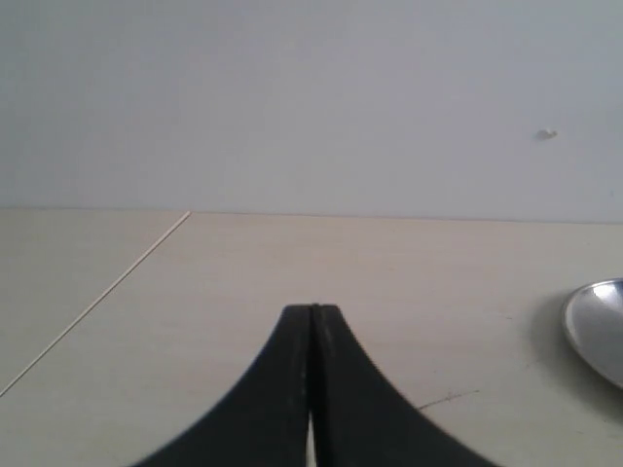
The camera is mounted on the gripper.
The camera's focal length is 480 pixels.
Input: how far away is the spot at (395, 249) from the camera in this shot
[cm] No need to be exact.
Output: 61 cm
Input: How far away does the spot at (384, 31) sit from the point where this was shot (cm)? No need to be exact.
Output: 58 cm
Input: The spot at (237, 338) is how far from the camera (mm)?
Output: 466 mm
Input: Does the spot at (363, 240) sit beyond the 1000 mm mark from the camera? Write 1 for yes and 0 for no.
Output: 0
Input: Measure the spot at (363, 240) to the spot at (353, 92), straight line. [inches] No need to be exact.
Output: 8 in
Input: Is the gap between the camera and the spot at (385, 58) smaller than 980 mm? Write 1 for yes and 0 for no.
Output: 1
